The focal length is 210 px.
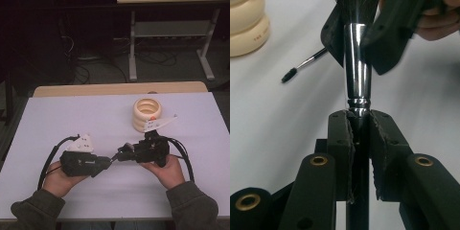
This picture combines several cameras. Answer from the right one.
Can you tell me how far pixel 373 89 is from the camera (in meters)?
0.260

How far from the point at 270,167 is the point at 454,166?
18.4 centimetres

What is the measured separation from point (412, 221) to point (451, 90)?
0.808 ft

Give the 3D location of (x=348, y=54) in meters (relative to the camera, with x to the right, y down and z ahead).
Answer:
(0.001, -0.028, 0.096)

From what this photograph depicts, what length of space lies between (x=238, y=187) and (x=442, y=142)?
209mm

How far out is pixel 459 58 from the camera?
307 millimetres

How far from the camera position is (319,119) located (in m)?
0.230

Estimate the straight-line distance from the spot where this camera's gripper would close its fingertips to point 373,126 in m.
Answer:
0.023

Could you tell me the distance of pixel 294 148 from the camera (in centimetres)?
20.9

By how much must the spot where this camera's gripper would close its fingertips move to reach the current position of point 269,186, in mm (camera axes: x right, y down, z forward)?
(-75, 57, 73)

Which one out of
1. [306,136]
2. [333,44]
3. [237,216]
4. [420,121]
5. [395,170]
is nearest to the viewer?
[237,216]

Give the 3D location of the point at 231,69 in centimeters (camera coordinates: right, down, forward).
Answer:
(-14.4, -5.8, 25.8)

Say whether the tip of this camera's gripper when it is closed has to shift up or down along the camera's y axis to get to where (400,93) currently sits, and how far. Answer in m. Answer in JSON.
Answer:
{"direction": "up", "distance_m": 0.034}

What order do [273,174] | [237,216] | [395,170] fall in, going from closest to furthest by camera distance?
[237,216], [395,170], [273,174]

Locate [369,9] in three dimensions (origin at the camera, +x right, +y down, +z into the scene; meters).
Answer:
(0.012, -0.050, 0.100)

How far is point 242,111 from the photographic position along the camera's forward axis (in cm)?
22.6

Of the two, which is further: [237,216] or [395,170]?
[395,170]

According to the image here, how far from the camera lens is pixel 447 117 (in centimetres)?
24.7

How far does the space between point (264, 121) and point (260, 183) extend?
6.7 centimetres

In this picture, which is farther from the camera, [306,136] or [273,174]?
[306,136]

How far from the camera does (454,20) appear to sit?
16.9cm

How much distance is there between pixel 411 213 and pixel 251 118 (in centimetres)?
20.2

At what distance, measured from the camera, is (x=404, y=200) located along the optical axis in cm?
7.1

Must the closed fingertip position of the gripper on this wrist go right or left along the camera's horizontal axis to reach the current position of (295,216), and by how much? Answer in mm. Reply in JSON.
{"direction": "left", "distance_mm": 18}

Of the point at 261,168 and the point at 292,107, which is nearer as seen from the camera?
the point at 261,168

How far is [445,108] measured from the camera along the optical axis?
0.832ft
